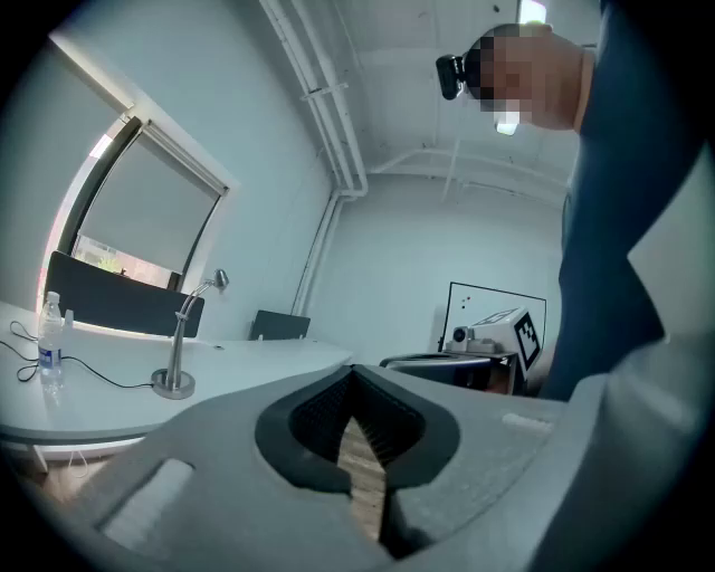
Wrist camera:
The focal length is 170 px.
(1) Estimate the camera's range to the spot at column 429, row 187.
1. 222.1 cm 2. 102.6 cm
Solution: 1
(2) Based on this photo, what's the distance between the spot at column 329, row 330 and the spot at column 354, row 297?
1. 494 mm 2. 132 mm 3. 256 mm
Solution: 1
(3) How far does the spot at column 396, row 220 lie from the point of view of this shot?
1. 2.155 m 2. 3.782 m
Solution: 1
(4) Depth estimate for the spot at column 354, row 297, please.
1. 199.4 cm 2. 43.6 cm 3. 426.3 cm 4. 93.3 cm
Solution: 1
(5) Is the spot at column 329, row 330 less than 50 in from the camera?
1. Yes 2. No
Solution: 2
